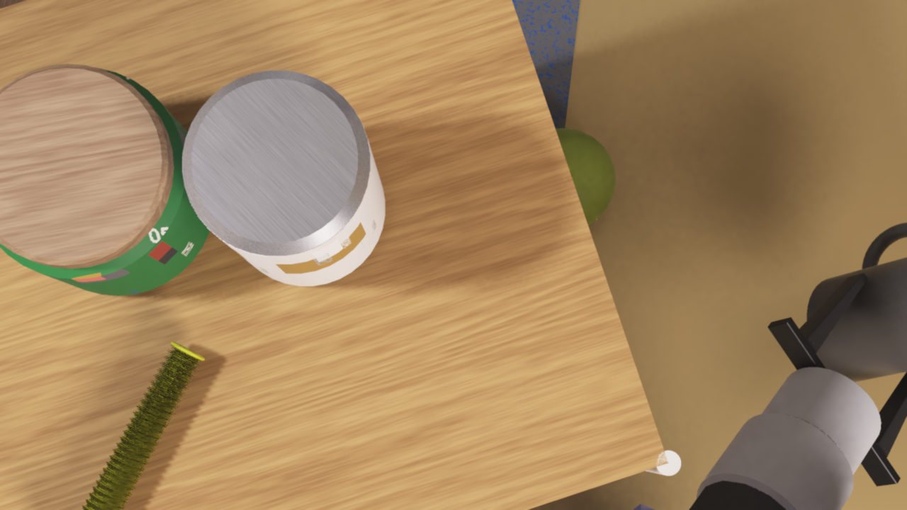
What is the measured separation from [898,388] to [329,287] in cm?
48.3

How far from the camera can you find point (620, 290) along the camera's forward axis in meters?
1.15

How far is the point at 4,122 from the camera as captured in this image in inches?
22.29

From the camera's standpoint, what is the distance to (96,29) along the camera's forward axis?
0.67m

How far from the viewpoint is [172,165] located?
575 mm

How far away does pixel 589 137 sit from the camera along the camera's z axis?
110.4 centimetres

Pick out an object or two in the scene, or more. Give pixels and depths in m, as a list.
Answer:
- jar [93, 181]: 0.564 m

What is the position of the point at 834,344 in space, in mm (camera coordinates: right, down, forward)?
(244, 57, 998)

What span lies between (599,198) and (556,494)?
0.47 meters

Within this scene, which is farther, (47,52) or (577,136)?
(577,136)

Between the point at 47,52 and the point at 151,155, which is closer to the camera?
the point at 151,155

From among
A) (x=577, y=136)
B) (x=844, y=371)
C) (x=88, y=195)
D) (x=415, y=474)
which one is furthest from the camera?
(x=577, y=136)

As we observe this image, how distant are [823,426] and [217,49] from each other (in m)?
0.43

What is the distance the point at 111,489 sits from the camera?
632mm

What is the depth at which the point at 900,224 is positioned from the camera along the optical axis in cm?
103.2

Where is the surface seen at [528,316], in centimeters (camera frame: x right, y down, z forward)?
(3.2, 2.6, 65.7)

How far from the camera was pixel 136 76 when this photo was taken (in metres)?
0.67

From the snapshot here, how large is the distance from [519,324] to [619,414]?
0.06 meters
